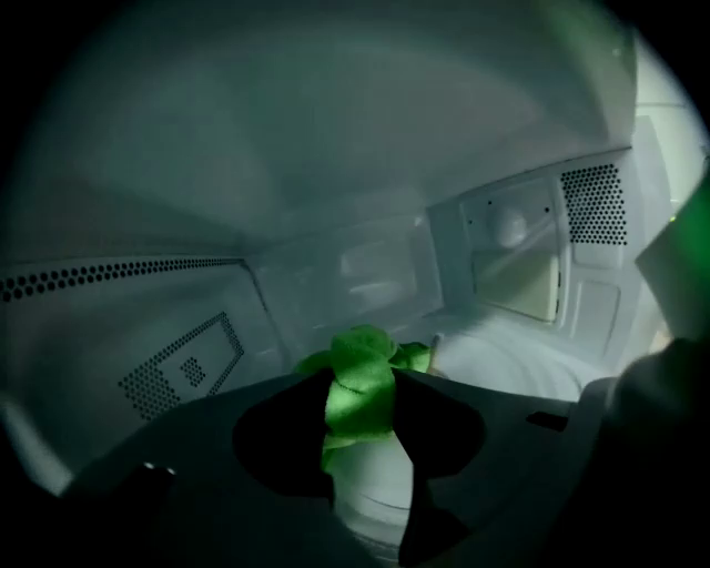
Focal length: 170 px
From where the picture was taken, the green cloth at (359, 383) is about 81 millimetres away.
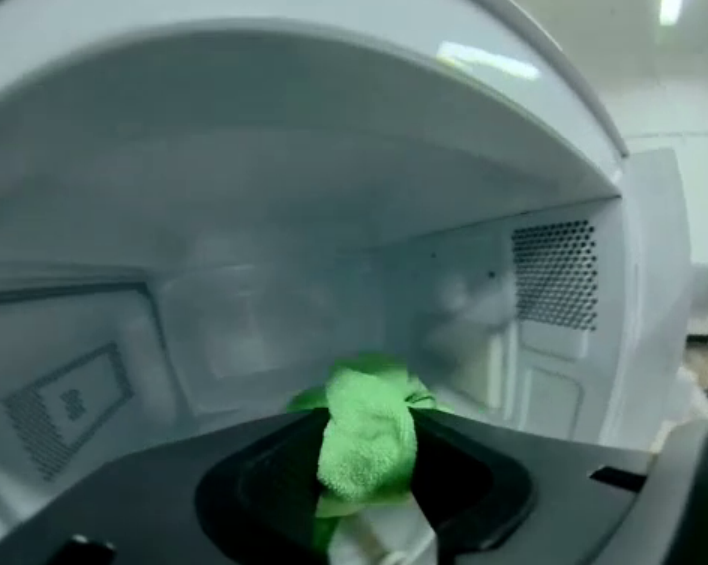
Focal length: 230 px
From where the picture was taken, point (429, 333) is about 214 millimetres away.
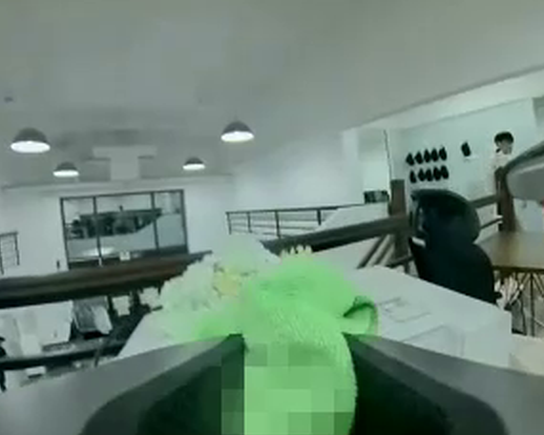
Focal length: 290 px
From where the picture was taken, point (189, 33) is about 3204 millimetres away.
